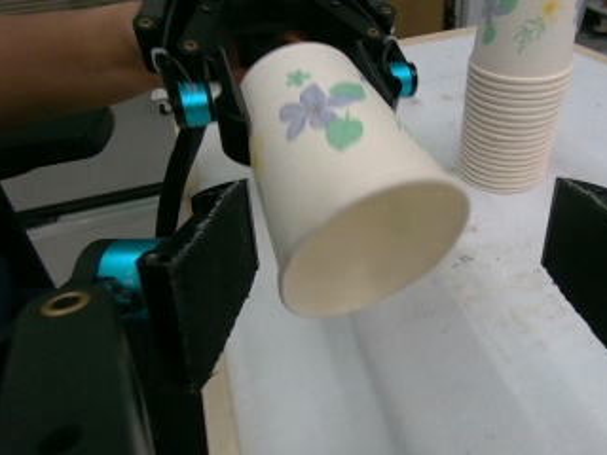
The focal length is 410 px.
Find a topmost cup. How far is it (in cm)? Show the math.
Location: (528, 27)
Opposite edges: (477, 38), (573, 38)
Size in the image = 573 - 477 = 96 px
Real size: about 6.1 cm
Distance = focal length * real size / size in the image = 410 * 6.1 / 96 = 26.1 cm
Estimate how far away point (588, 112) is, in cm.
42.6
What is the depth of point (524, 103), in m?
0.286
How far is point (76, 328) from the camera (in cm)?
6.0
